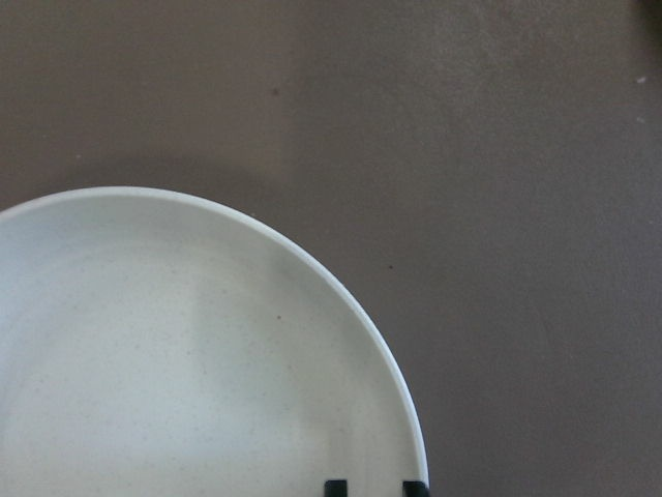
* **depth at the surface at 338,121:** 0.18 metres
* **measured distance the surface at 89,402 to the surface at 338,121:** 0.15 metres
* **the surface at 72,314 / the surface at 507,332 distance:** 0.17 metres
